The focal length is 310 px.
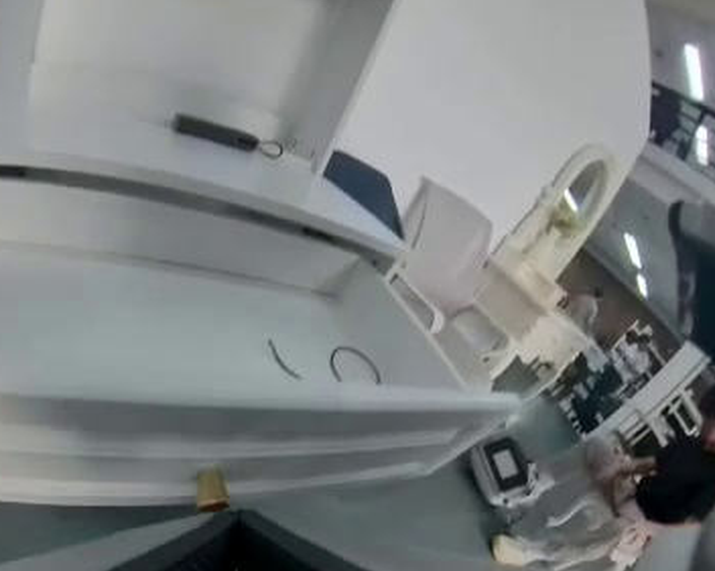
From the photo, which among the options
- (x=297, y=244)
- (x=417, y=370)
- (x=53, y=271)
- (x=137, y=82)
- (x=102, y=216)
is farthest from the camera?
(x=137, y=82)

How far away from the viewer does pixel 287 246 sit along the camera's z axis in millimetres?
426

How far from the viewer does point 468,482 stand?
4.162ft

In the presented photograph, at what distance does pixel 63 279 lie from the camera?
0.751 feet

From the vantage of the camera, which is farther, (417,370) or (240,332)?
(417,370)

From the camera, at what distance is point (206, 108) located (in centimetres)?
70.1

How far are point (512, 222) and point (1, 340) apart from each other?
71.41 inches

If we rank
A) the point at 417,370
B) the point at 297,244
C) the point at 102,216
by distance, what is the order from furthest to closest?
1. the point at 297,244
2. the point at 417,370
3. the point at 102,216

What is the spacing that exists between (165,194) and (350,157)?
75.4 centimetres

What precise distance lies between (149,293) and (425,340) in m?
0.331

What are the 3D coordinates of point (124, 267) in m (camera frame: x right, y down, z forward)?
(-0.267, -0.035, 0.298)

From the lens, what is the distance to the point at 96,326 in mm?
213

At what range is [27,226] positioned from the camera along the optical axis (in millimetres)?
225

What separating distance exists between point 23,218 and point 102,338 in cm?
19.5

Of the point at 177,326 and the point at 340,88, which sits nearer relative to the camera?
the point at 177,326

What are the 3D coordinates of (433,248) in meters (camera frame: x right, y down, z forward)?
(0.290, -0.141, 1.257)

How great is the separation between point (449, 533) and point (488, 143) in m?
1.453

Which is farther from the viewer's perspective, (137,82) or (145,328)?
(137,82)

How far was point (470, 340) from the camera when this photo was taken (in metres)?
1.504

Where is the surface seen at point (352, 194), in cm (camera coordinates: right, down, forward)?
(-0.8, -28.6, 100.9)

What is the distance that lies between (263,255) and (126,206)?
18.7cm

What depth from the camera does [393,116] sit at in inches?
38.79

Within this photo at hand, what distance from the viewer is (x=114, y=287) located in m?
0.265
